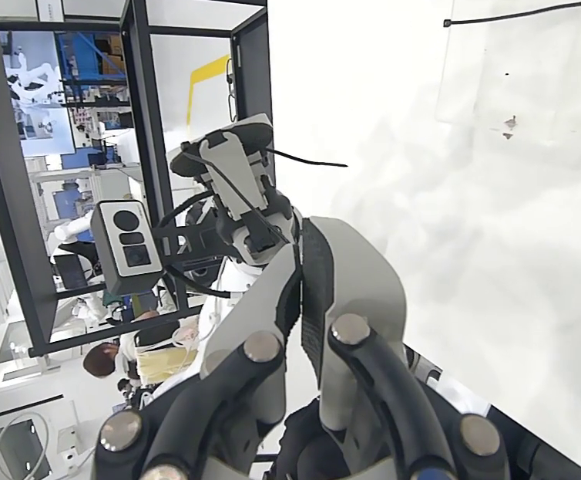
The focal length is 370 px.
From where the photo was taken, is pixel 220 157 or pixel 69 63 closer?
pixel 220 157

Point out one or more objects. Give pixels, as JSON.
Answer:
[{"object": "clear plastic box", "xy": [525, 71]}]

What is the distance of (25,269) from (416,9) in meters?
0.910

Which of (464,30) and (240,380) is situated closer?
(240,380)

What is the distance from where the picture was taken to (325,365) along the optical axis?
0.087 metres

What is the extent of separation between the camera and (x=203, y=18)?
229.6cm

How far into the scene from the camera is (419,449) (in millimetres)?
63

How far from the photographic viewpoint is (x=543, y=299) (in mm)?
273

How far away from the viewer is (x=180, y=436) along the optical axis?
0.222ft

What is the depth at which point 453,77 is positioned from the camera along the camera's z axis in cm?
30.2

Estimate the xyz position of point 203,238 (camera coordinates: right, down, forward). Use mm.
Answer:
(-72, 1, 305)

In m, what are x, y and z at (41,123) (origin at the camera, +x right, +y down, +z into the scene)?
(-2.633, -1.194, 3.883)

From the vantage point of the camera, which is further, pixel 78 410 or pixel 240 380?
pixel 78 410

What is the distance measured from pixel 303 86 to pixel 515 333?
407 mm

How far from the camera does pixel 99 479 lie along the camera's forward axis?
6.5 cm

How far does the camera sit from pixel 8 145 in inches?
32.98

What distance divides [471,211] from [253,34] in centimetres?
87.8

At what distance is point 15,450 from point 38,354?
4.678 m
